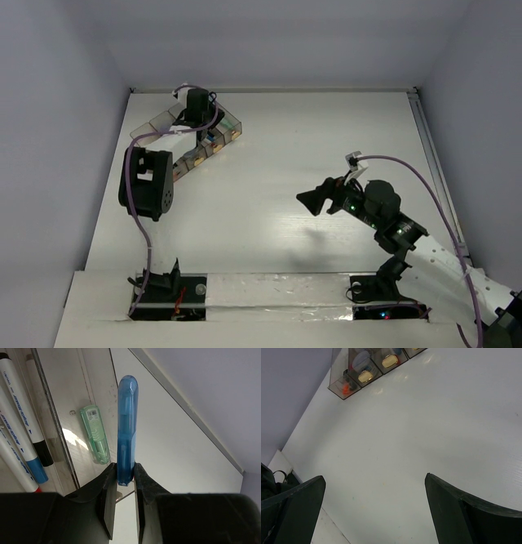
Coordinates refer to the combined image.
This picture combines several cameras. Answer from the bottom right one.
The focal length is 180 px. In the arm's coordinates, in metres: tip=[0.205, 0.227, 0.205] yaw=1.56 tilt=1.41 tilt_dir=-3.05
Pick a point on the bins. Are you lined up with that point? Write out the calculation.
Bins: pixel (364, 374)
Spot straight below the gripper: (442, 512)
Error right in the image ≈ -0.122 m
Error up in the image ≈ 0.359 m
Image right, in the arm's axes = (cos(yaw), sin(yaw)) = (cos(1.56), sin(1.56)) = (0.011, 1.000)
Image up, in the arm's axes = (-sin(yaw), cos(yaw)) = (-1.000, 0.011)
Move = error right · image right + error up · image up = -0.122 · (0.011, 1.000) + 0.359 · (-1.000, 0.011) = (-0.360, -0.118) m
New position = tip + move = (0.205, 0.227) + (-0.360, -0.118) = (-0.155, 0.109) m
Length of the move = √((-0.360)² + (-0.118)²) = 0.379 m
Lined up (within 0.02 m)? 0.379 ≥ 0.02, so no
